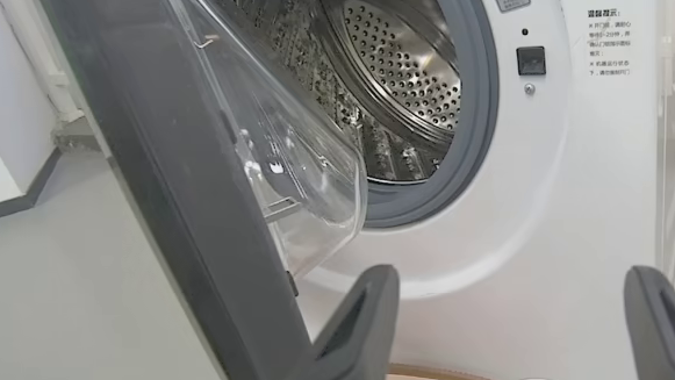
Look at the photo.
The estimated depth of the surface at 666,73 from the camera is 368 millimeters.
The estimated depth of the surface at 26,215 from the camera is 1799 millimeters.
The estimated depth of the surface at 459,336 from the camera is 578 millimeters.
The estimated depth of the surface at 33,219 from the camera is 1746 millimeters.
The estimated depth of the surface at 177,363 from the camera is 978 millimeters.
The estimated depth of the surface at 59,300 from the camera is 1284 millimeters.
